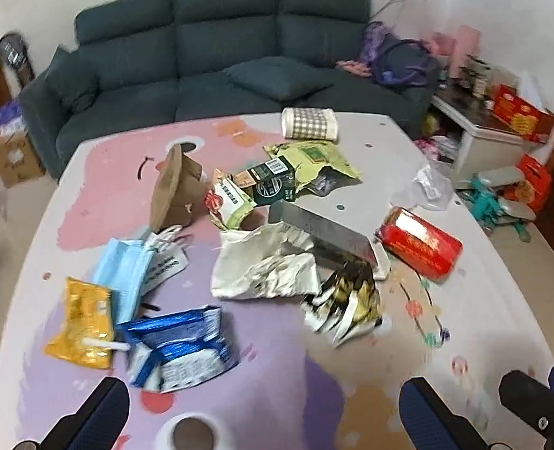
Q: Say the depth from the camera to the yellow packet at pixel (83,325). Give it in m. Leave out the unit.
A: 0.259
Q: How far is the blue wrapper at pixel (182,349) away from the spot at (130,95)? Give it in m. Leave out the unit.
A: 1.649
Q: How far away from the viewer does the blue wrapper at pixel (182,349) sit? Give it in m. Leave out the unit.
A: 0.264
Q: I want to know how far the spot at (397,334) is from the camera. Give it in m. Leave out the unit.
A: 0.301
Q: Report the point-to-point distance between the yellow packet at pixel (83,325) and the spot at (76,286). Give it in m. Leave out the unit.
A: 0.040
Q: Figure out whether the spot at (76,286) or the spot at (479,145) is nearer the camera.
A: spot at (76,286)
